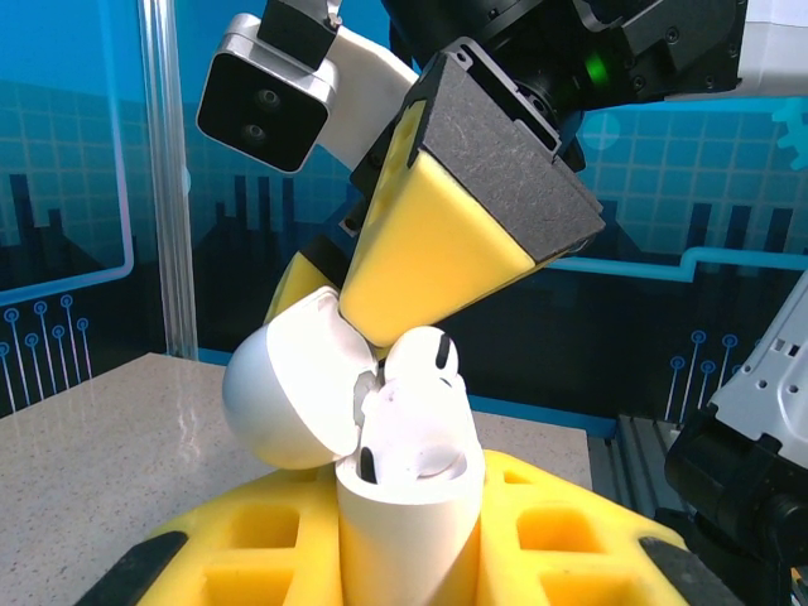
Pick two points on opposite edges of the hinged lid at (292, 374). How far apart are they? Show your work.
Actual size ≈ 2.1 cm
Endpoints: (262, 326), (343, 456)
Apparent size = √((343 − 262)² + (456 − 326)²) = 153 px
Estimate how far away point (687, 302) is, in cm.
63.0
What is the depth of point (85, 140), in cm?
67.3
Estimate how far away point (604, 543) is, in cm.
6.1
